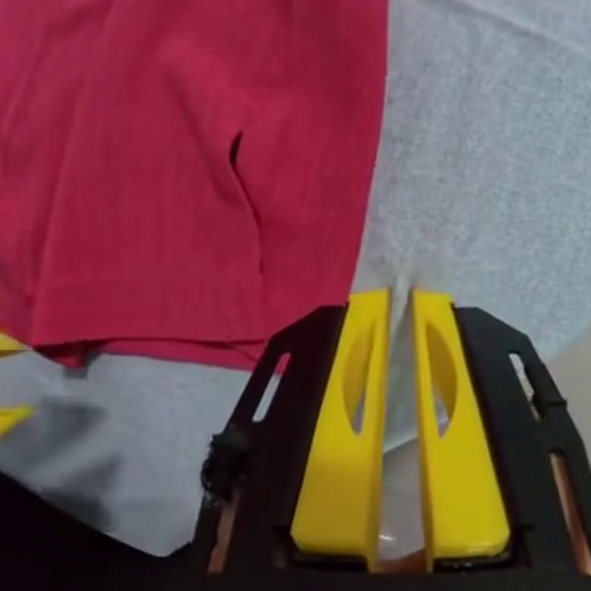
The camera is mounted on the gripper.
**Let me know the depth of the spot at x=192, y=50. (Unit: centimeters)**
21.9 cm

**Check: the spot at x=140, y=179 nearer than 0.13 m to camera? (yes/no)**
no

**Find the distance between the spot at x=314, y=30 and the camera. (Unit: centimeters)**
19.5 cm

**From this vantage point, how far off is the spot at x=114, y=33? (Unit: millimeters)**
221 mm

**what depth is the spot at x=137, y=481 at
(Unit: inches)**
12.2 in

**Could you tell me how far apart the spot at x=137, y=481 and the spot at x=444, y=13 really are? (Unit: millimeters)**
404 mm

